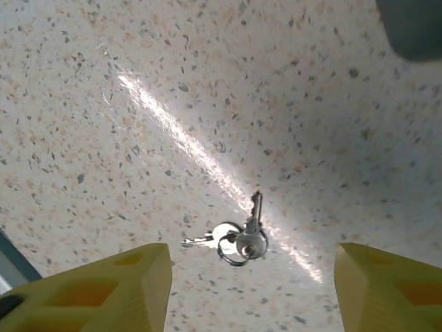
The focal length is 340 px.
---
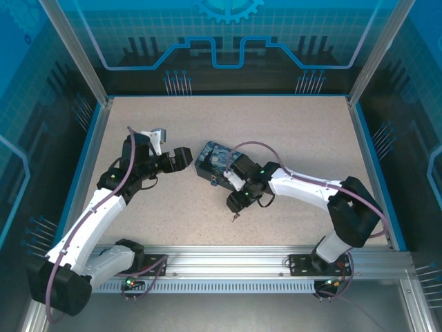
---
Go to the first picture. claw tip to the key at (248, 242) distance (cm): 6.0
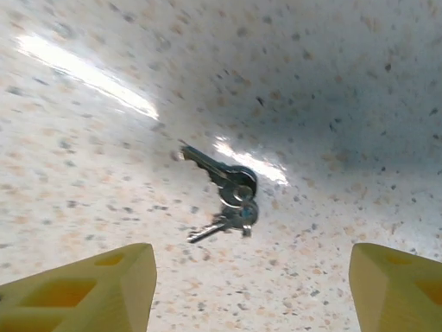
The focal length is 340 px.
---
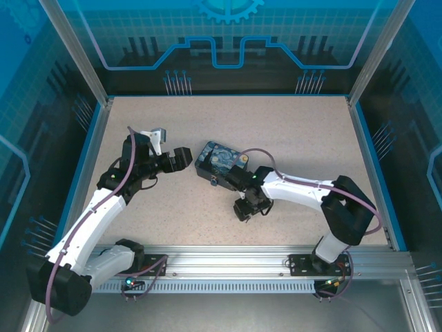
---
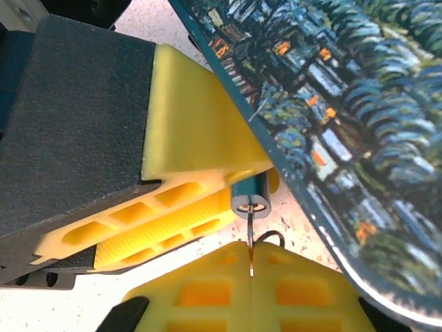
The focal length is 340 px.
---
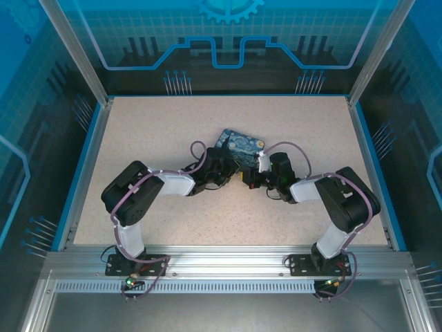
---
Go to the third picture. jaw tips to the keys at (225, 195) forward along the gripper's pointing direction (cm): 3.2
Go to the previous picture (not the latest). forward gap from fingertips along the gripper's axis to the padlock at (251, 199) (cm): 0.5
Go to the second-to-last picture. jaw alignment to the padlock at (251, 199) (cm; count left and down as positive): 0.0, -1.7
